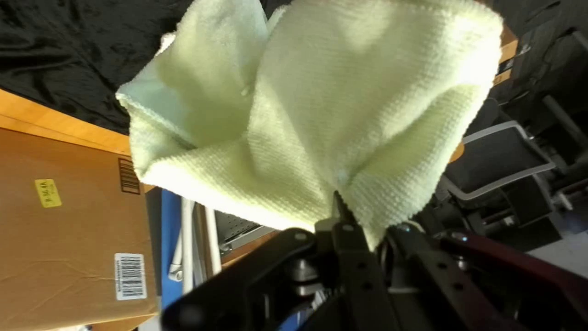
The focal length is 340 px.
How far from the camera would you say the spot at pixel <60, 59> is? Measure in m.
About 0.455 m
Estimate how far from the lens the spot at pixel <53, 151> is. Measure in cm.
About 56.1 cm
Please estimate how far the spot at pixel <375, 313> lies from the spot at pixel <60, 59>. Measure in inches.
About 21.1 in
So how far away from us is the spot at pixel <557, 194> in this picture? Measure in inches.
About 173.2 in
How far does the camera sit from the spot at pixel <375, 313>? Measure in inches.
About 3.0 in
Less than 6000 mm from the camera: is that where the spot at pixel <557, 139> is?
Yes
